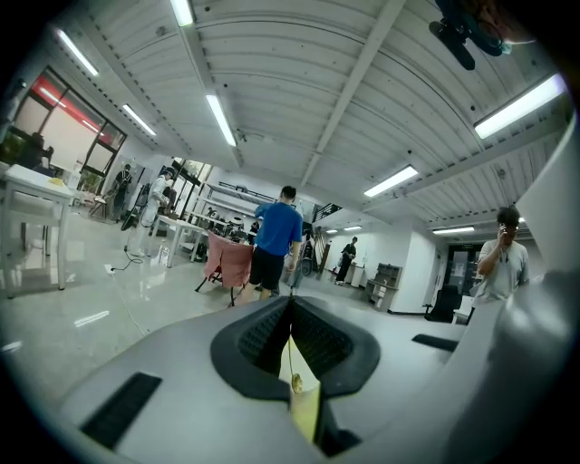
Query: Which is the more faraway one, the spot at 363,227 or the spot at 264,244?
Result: The spot at 363,227
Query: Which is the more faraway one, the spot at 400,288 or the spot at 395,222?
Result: The spot at 395,222
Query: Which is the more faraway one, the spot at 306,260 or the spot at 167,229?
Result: The spot at 167,229
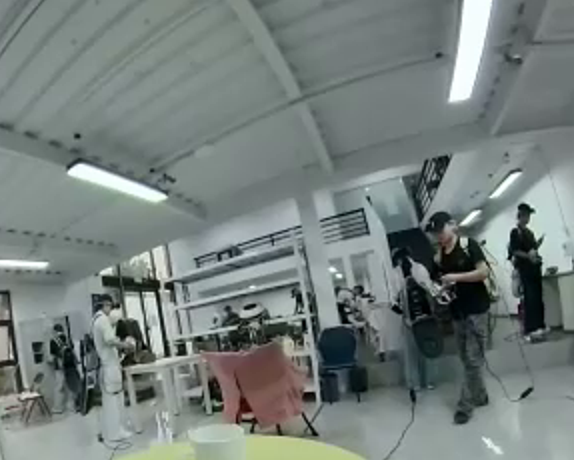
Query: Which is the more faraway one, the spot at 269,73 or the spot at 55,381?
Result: The spot at 55,381
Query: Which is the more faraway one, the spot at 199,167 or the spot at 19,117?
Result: The spot at 199,167
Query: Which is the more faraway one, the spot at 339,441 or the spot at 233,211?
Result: The spot at 233,211
